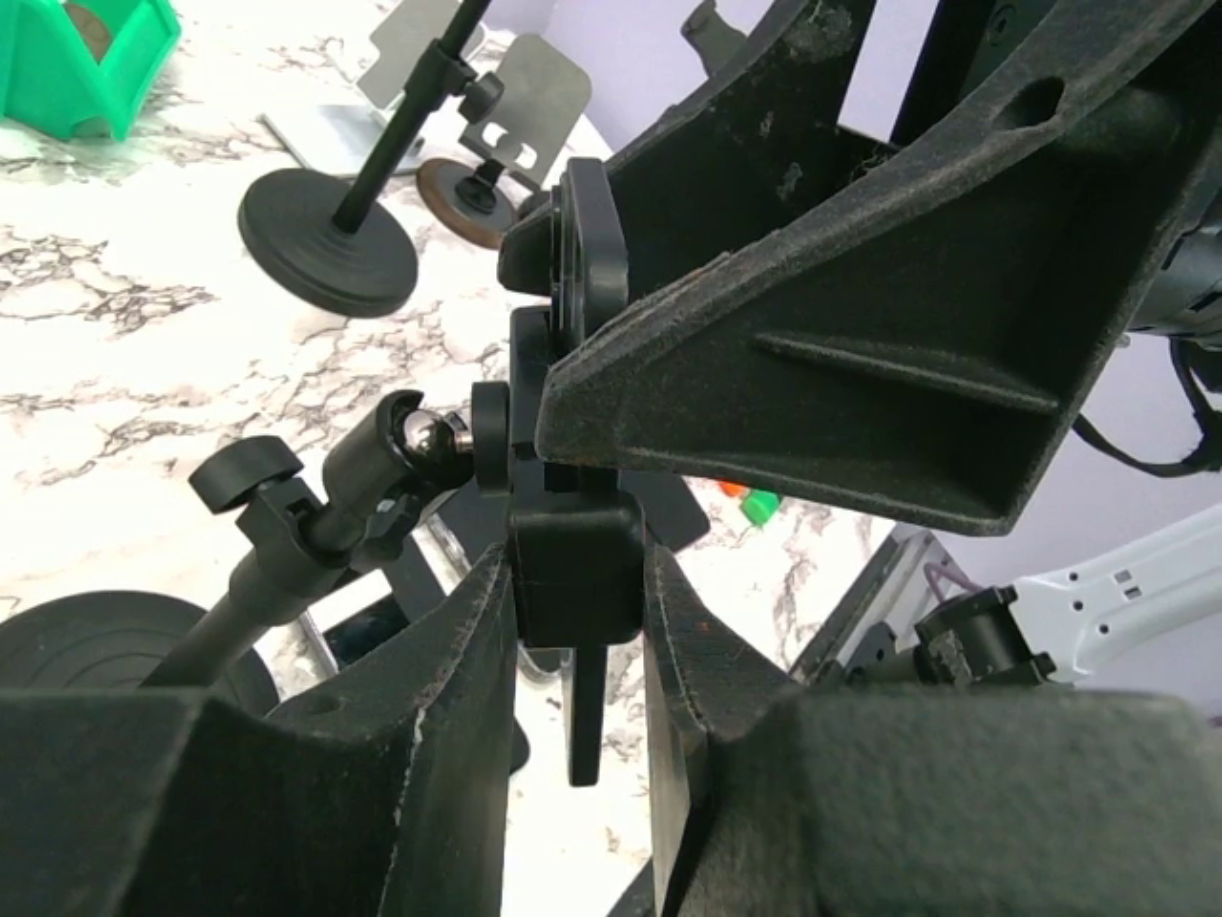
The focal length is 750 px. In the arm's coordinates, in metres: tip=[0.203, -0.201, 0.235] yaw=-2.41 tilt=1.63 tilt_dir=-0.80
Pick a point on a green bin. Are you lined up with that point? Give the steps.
Green bin: at (58, 90)
Going straight down, the gripper lands at: (583, 562)
Error right in the picture ≈ -0.207 m
Error up in the picture ≈ 0.302 m
Picture right, in the arm's axes = (cos(yaw), sin(yaw)) = (cos(-2.41), sin(-2.41)) = (-0.744, -0.668)
Picture up, in the arm's axes = (-sin(yaw), cos(yaw)) = (0.668, -0.744)
Move = error right * picture right + error up * picture up = -0.207 * (-0.744, -0.668) + 0.302 * (0.668, -0.744) = (0.356, -0.086) m
Goal = tip + move = (0.203, -0.201) + (0.356, -0.086) = (0.559, -0.287) m
Distance to move = sqrt(0.356^2 + (-0.086)^2) = 0.366 m
Lined up (within 0.02 m)? 0.366 >= 0.02, so no
